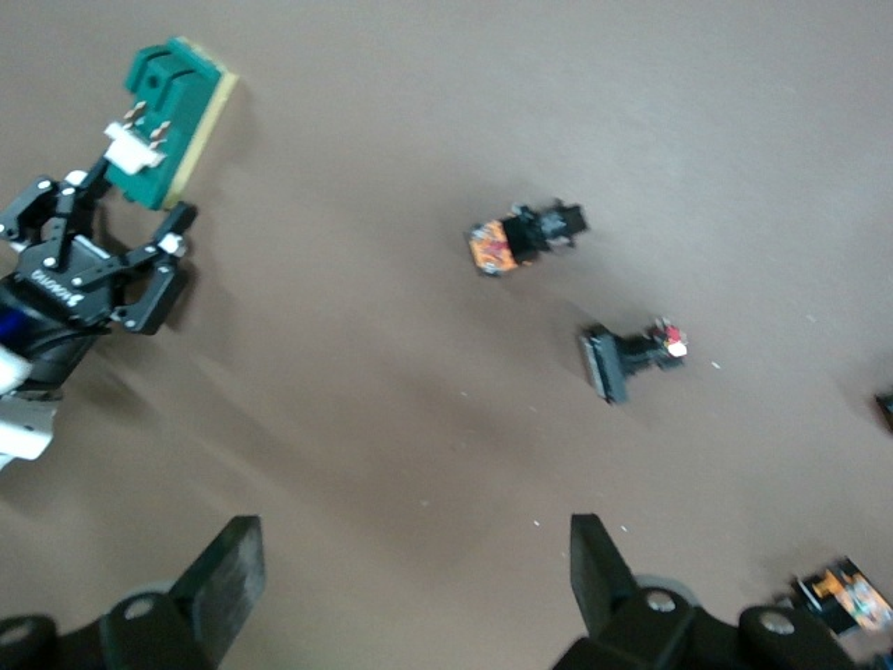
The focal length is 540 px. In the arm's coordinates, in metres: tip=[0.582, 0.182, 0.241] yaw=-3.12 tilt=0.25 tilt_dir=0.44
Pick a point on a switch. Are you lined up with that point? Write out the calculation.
Switch: at (168, 112)
Where the gripper would land: (509, 345)
Error right in the picture ~ -0.233 m
Error up in the picture ~ 0.168 m
Picture right, in the arm's axes = (cos(yaw), sin(yaw)) = (cos(-3.12), sin(-3.12)) = (-1.000, -0.022)
Picture up, in the arm's axes = (-sin(yaw), cos(yaw)) = (0.022, -1.000)
Move = error right * picture right + error up * picture up = -0.233 * (-1.000, -0.022) + 0.168 * (0.022, -1.000) = (0.237, -0.163) m
Goal = tip + move = (0.582, 0.182) + (0.237, -0.163) = (0.819, 0.019) m
Distance to move = sqrt(0.237**2 + (-0.163)**2) = 0.288 m
Lined up (within 0.02 m)? 0.288 >= 0.02, so no
